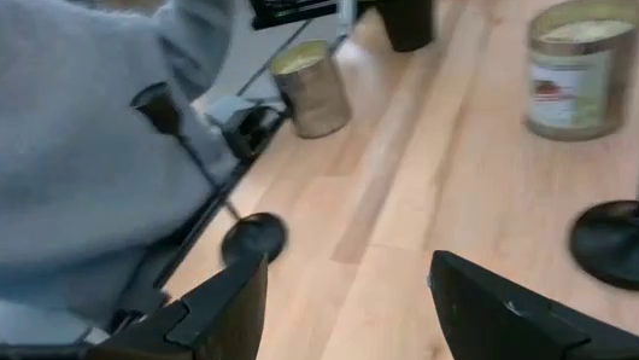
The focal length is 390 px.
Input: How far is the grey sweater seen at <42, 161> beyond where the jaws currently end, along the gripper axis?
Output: 27.5 centimeters
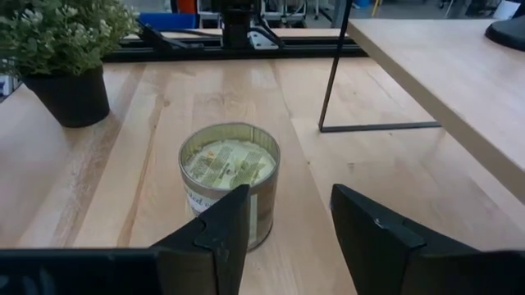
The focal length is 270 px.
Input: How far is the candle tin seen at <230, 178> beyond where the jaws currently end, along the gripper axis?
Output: 8.9 centimeters
